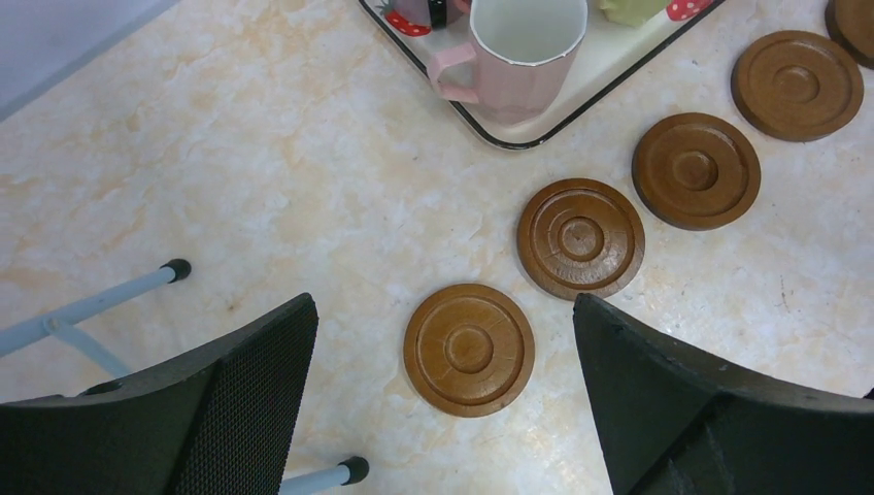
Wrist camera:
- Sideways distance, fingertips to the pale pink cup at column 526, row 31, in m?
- 0.065 m right
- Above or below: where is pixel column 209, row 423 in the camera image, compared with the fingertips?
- below
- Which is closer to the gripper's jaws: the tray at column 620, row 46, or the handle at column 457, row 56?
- the handle
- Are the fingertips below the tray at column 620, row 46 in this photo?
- yes
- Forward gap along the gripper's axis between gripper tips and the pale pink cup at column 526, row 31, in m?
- approx. 0.282 m
